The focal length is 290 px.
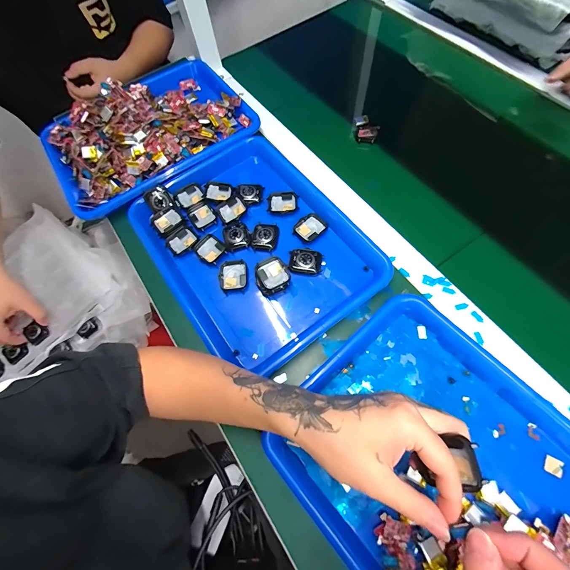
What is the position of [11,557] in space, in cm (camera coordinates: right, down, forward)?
(-17.7, 17.6, 19.0)

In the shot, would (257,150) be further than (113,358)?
Yes

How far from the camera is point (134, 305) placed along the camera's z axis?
60.9 centimetres

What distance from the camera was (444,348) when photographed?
0.34 m

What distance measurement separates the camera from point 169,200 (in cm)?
45.0

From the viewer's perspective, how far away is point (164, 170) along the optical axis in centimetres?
45.9

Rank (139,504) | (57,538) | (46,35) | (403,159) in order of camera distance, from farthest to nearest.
(403,159), (46,35), (139,504), (57,538)

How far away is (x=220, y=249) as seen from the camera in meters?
0.42

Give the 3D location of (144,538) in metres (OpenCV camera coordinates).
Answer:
(-0.131, 0.235, 0.273)

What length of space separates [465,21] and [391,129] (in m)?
1.07

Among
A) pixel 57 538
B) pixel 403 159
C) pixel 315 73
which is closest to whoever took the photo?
pixel 57 538

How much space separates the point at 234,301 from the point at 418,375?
24.4cm

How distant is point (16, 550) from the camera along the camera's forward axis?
0.19 m

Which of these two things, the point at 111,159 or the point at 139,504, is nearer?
the point at 139,504

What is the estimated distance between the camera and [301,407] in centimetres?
23.9

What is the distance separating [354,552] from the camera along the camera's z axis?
289 mm

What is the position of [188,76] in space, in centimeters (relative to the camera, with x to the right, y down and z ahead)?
(-18.7, -40.4, 56.8)

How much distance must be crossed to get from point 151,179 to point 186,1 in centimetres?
30.3

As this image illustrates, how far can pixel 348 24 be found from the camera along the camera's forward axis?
73.7 cm

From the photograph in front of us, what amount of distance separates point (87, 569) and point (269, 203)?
425 mm

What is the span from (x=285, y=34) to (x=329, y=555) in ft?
2.98

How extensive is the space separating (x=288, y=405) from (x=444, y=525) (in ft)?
0.43

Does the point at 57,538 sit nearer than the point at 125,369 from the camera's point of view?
Yes
